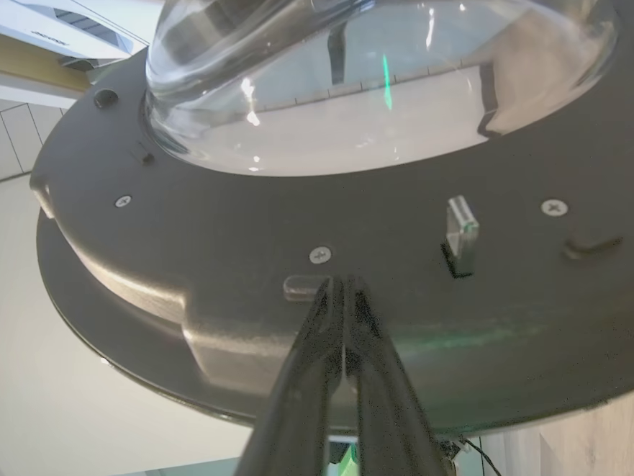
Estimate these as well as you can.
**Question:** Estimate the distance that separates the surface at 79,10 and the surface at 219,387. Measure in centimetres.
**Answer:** 44.0 centimetres

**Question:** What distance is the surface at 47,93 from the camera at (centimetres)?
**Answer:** 53.9 centimetres

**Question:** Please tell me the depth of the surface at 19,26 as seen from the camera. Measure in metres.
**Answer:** 0.397 metres

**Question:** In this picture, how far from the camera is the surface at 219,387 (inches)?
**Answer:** 4.2 inches

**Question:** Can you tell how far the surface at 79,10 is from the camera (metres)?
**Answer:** 0.372 metres

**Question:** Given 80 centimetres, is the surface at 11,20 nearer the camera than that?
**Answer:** yep

